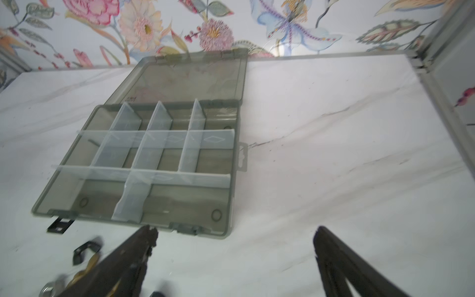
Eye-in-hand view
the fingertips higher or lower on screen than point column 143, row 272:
higher
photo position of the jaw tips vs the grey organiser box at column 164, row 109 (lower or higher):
lower
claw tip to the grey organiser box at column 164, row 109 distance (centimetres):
27.5
